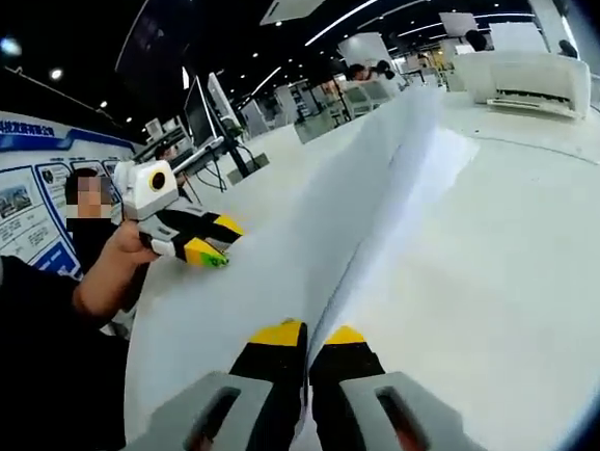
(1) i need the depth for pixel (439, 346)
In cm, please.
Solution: 8.1 cm
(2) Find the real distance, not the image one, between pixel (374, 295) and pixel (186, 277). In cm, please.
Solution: 24.4 cm
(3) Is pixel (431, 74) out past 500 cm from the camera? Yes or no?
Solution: no
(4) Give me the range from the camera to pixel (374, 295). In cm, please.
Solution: 12.9 cm
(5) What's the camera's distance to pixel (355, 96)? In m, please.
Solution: 2.986 m
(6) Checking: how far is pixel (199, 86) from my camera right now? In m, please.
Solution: 0.566 m
